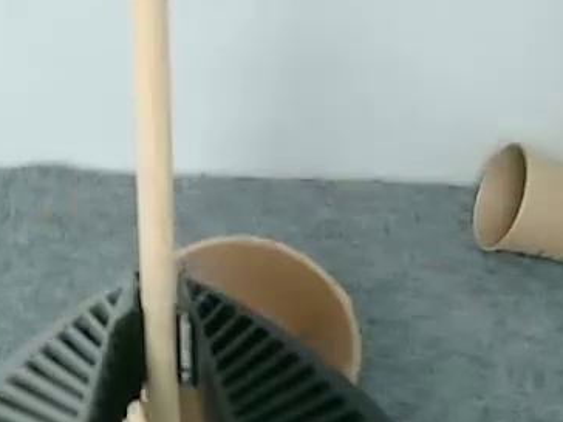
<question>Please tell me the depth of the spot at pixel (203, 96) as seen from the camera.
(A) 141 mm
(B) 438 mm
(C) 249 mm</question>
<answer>B</answer>
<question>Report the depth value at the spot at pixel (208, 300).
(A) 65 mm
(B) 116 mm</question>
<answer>B</answer>
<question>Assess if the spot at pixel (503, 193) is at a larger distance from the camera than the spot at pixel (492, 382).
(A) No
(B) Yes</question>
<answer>B</answer>
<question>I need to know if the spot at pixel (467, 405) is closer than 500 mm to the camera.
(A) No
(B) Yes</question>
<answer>B</answer>
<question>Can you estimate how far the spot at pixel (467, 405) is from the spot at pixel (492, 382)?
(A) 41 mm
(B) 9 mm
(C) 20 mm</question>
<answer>C</answer>
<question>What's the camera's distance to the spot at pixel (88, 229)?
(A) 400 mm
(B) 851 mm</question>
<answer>A</answer>
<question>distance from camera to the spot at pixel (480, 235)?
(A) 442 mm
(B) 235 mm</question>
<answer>A</answer>
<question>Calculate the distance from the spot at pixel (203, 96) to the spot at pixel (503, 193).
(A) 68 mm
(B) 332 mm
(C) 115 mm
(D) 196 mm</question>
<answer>D</answer>
